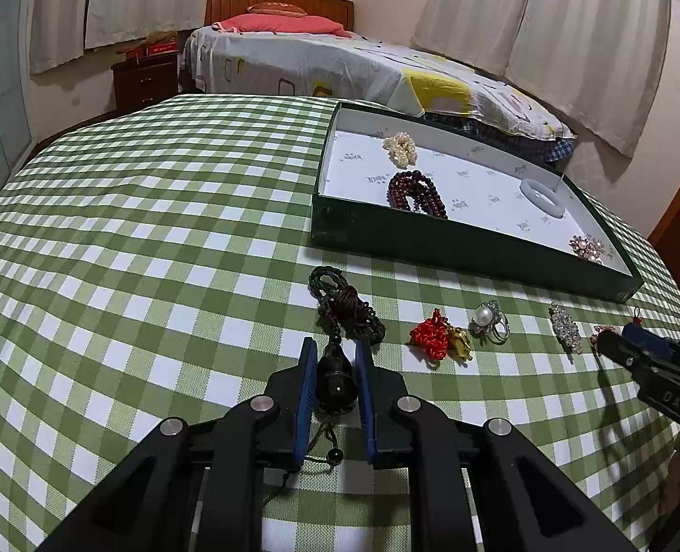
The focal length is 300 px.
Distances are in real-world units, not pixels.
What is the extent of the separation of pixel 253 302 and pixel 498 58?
200.3 centimetres

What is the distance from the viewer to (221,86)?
110.7cm

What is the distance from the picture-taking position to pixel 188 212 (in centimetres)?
18.3

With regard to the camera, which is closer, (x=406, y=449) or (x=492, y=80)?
(x=406, y=449)

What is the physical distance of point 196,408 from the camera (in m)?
0.103

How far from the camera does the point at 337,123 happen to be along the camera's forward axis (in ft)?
1.003

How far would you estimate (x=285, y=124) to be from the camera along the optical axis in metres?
0.310

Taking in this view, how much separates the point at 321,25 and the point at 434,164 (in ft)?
6.894

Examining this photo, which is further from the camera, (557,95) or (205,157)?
(557,95)

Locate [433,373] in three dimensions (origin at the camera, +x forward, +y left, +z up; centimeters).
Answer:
(13.3, -4.5, -4.7)

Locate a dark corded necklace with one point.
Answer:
(345, 306)

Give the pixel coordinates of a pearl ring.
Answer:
[489, 319]

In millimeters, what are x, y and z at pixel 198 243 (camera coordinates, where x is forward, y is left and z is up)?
(165, 86, 20)

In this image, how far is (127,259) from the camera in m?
0.146

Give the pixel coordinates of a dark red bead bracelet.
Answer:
[415, 194]

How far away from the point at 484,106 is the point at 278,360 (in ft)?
2.561

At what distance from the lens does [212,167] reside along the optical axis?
0.737 ft

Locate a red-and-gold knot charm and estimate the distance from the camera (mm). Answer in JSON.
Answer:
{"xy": [439, 335], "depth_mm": 138}

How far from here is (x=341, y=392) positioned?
106 mm

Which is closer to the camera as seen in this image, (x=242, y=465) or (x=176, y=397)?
(x=242, y=465)

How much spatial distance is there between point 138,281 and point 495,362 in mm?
203
